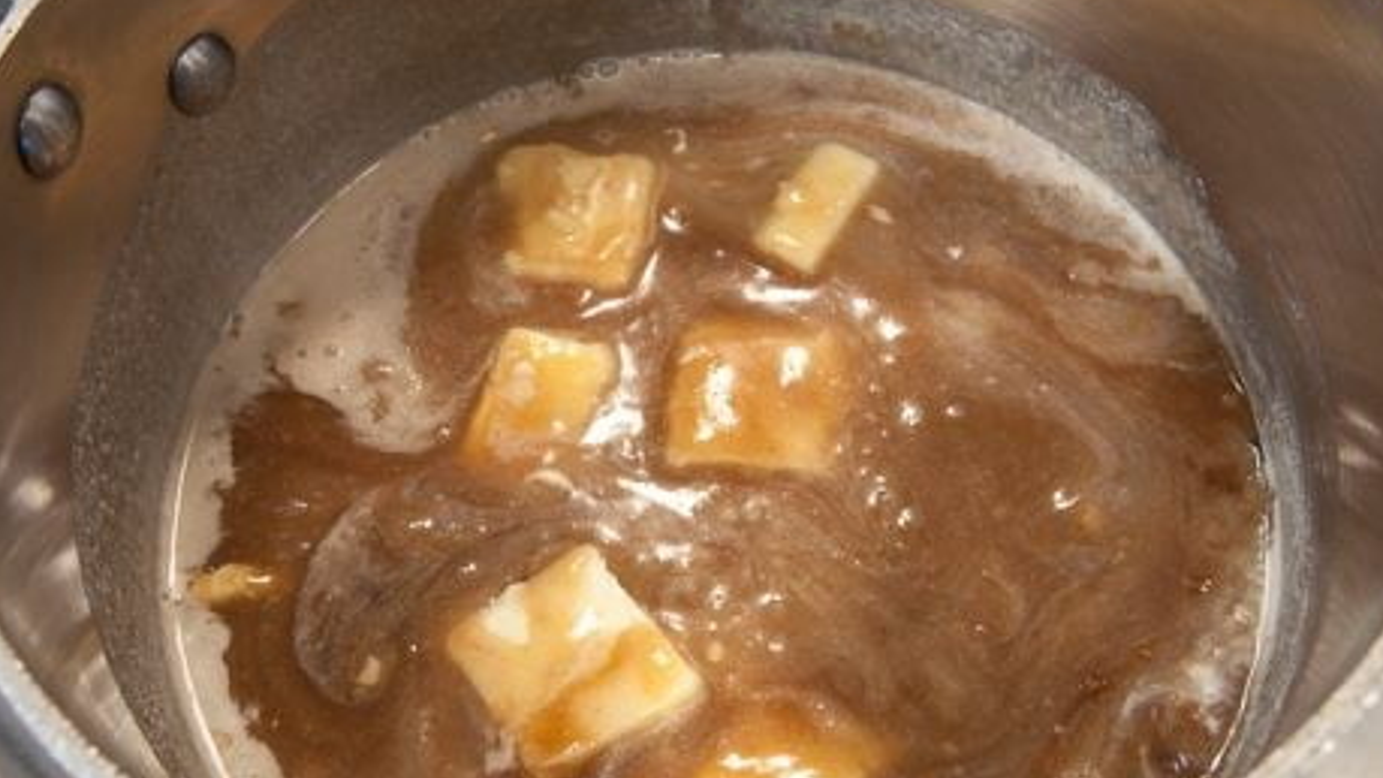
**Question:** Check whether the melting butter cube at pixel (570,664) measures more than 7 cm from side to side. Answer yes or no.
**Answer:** no

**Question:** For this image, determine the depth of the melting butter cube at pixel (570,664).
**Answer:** It's 45.0 cm away.

